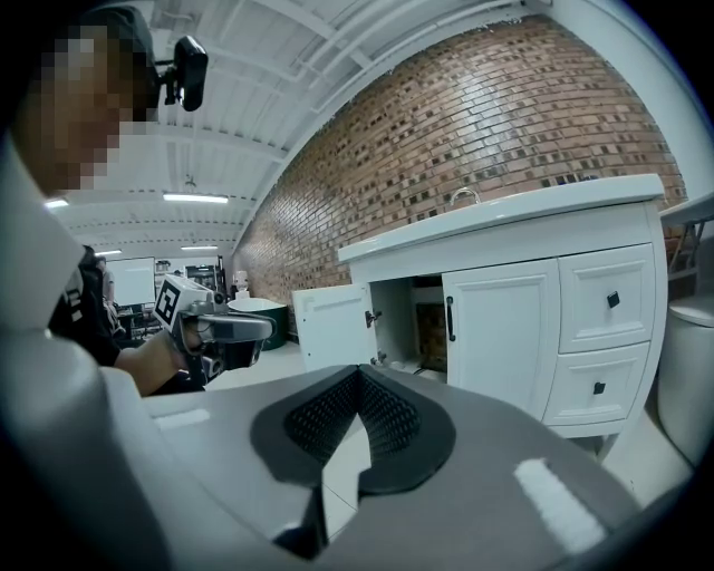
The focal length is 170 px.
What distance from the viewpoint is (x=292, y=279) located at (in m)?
2.171

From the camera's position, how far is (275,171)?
2.533m

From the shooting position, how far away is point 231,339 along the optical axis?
18.9 centimetres

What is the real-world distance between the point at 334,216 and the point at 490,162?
4.130 feet

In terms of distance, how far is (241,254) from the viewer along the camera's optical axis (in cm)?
425.5

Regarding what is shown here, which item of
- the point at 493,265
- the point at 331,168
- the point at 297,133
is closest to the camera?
the point at 493,265

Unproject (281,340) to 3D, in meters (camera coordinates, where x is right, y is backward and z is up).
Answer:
(-1.109, -2.250, -0.838)

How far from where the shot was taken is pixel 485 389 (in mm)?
362

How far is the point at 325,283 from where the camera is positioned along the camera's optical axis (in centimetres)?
169.0

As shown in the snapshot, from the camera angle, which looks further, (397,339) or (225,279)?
(225,279)

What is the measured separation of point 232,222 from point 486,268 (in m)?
5.675

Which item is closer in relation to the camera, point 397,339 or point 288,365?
point 397,339

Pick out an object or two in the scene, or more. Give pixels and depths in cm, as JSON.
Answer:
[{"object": "open door", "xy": [331, 325], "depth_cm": 49.5}]

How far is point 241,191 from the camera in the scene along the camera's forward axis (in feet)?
9.739

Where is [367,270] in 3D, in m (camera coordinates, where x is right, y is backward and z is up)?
(0.034, -0.616, 0.046)

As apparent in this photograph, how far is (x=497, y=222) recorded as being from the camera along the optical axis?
318mm

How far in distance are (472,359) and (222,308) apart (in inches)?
23.20

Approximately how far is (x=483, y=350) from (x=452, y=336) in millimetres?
94
